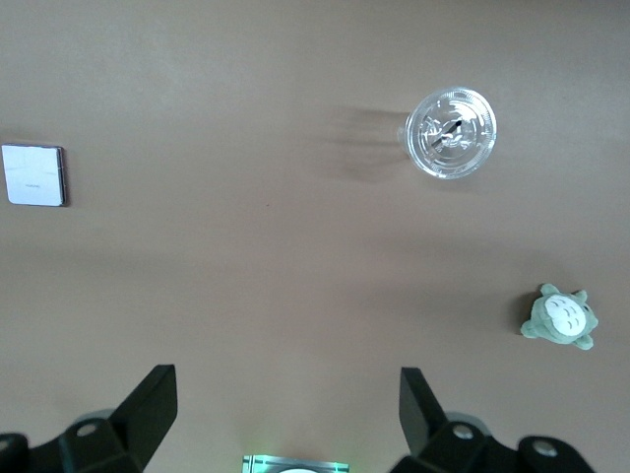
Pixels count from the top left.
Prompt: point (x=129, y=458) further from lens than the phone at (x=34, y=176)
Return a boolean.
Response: false

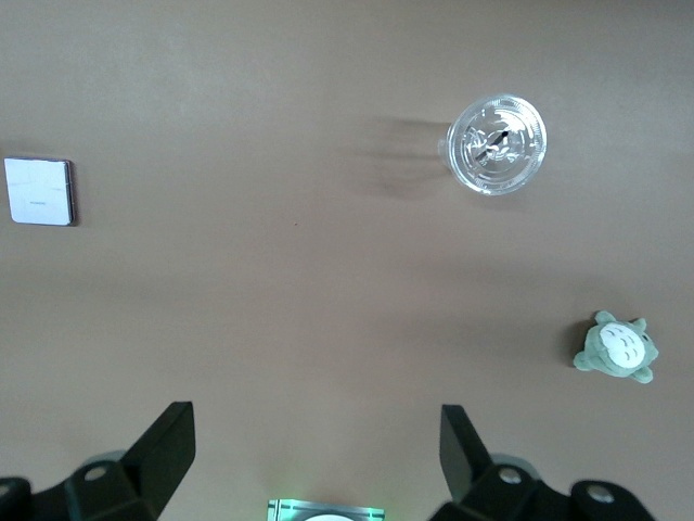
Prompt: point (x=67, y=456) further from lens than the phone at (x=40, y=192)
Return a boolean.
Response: true

